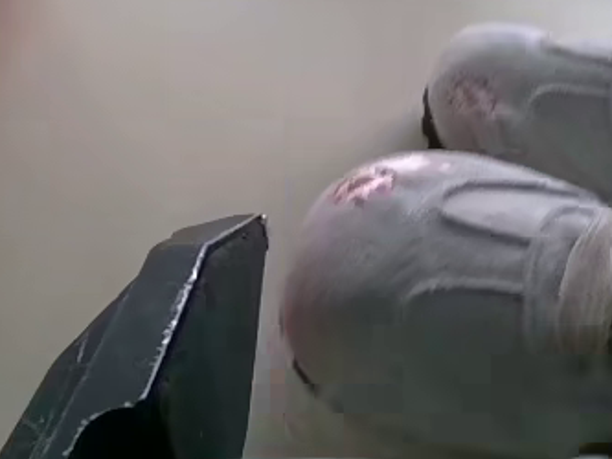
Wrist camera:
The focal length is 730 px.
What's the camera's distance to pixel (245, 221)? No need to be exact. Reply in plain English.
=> Measured from the camera, pixel (245, 221) is 127mm away.
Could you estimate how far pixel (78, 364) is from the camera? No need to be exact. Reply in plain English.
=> Seen from the camera, pixel (78, 364) lies at a depth of 69mm.
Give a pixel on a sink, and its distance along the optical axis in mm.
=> This image doesn't seem to have a sink in it.
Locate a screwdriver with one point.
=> I can't see the screwdriver here.
